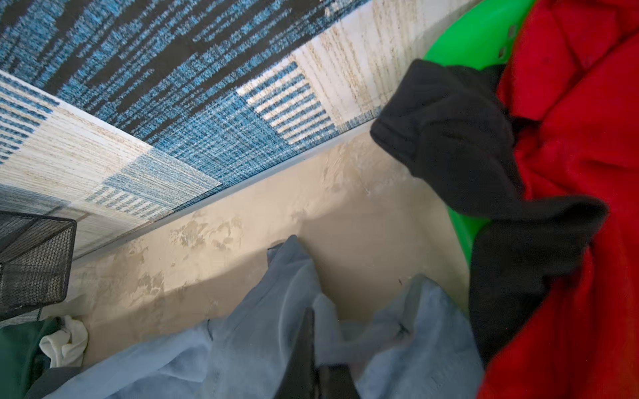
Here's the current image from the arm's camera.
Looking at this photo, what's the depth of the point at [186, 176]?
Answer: I'd estimate 34.9 cm.
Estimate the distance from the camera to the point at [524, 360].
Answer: I'd say 8.4 cm.
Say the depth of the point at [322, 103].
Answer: About 26.6 cm.
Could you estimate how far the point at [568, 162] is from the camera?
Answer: 10.7 cm or so.
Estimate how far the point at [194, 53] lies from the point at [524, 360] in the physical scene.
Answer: 28.0 cm
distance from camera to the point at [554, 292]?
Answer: Estimated at 9.0 cm.
